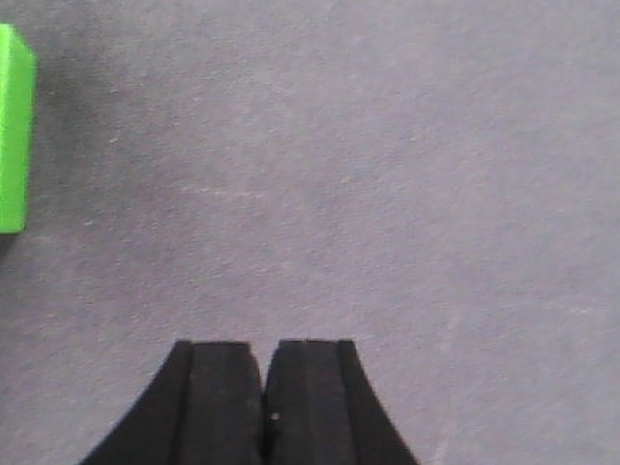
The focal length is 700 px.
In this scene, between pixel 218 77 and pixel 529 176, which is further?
pixel 529 176

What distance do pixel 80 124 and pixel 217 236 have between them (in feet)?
0.204

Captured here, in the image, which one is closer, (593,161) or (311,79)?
(311,79)

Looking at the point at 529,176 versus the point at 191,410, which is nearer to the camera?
the point at 191,410

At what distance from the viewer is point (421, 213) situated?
0.270 metres

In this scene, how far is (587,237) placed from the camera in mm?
286

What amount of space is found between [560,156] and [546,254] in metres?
0.039

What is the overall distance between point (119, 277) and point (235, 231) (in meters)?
0.044

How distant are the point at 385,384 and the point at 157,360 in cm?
8.4

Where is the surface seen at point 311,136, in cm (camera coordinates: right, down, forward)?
(0.1, -3.6, 26.0)

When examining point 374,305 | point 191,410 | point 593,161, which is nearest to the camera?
point 191,410

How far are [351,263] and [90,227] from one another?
9.5 cm

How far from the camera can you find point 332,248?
261 millimetres

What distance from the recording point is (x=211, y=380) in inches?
3.83

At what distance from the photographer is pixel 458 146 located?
0.896 feet

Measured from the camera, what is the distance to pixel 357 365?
10.2 centimetres

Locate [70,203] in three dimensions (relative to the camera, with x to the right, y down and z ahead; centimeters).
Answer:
(-8.3, -1.0, 24.0)

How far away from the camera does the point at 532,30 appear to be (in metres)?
0.279

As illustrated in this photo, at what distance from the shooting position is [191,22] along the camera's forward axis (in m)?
0.249

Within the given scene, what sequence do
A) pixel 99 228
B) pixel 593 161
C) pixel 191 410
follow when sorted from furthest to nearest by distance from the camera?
1. pixel 593 161
2. pixel 99 228
3. pixel 191 410

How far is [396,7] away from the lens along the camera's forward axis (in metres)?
0.266

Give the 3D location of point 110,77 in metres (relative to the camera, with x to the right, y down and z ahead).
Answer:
(-0.071, -0.055, 0.243)
